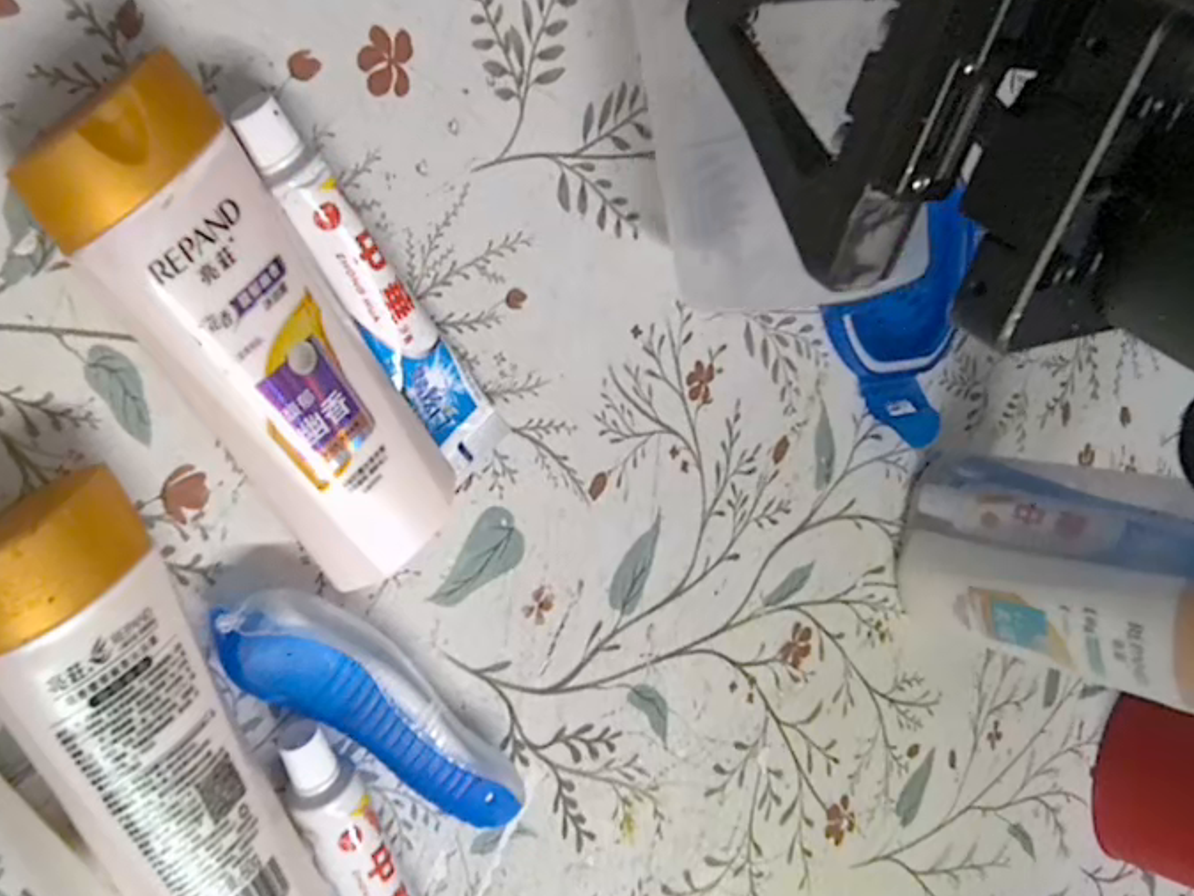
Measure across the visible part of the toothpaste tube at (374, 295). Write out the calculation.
Physical span ~ 10.7 cm
Edges: (247, 109), (485, 455)
Apparent span = sqrt((485 - 247)**2 + (455 - 109)**2) = 420 px
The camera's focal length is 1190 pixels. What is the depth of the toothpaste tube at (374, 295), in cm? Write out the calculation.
Distance from the camera = focal length * physical span / apparent span = 1190 * 10.7 / 420 = 30.3 cm
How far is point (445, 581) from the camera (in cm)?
32.2
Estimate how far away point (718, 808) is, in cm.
40.5
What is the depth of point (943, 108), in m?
0.216
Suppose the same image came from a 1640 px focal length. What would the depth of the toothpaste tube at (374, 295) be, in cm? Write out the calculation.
Distance from the camera = focal length * physical span / apparent span = 1640 * 10.7 / 420 = 41.8 cm
